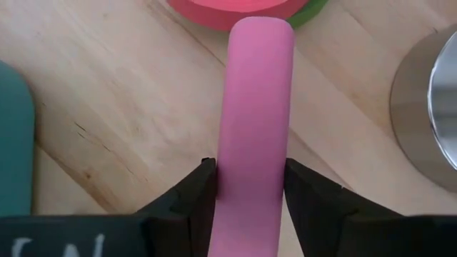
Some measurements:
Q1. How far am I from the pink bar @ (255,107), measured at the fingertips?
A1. I'd put it at 3.1 centimetres.

